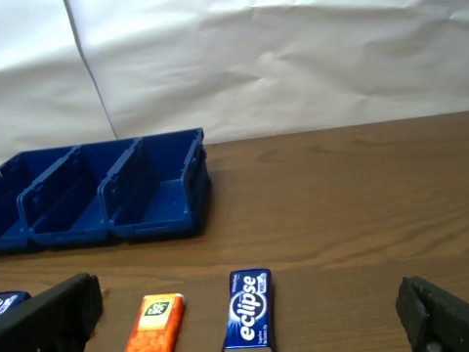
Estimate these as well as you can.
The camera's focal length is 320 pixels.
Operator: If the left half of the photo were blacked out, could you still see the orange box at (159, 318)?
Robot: no
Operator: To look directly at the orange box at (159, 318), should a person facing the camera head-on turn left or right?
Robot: right
